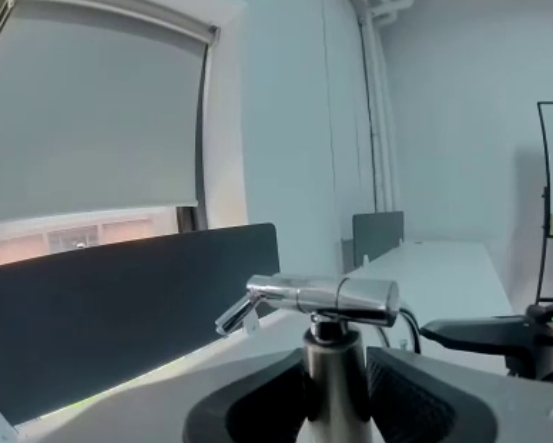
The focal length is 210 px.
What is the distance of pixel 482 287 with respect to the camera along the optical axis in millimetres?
461

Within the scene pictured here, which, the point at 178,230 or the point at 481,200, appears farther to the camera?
the point at 481,200

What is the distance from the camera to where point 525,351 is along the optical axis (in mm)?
64

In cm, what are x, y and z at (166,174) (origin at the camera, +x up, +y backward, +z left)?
(14.9, -68.8, 35.0)

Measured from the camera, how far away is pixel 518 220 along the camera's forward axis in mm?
895

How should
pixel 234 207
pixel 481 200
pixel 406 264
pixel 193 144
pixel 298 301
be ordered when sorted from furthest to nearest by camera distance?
1. pixel 481 200
2. pixel 406 264
3. pixel 193 144
4. pixel 234 207
5. pixel 298 301

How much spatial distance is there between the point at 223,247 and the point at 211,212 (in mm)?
303

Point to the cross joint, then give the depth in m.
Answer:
[317,298], 0.087 m

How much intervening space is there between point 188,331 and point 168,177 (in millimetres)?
483

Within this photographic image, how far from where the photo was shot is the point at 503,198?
0.969m

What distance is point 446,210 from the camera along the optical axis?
1255mm

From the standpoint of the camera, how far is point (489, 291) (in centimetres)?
42.2

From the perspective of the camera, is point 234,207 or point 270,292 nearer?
point 270,292

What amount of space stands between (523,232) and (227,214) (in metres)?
1.843

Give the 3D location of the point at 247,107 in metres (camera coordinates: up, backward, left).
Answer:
(0.334, -0.628, 0.098)

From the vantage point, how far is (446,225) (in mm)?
1255

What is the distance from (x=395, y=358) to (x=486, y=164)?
1778 millimetres

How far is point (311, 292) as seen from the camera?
89mm
